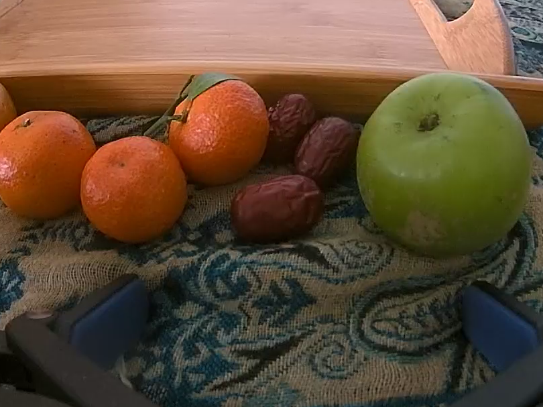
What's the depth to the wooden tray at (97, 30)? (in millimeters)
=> Its depth is about 280mm.
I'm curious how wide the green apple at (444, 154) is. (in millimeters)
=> My estimate is 56mm.
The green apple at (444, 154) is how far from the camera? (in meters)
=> About 0.141m from the camera.
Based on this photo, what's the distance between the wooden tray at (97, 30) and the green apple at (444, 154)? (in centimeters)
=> I get 23.1cm.
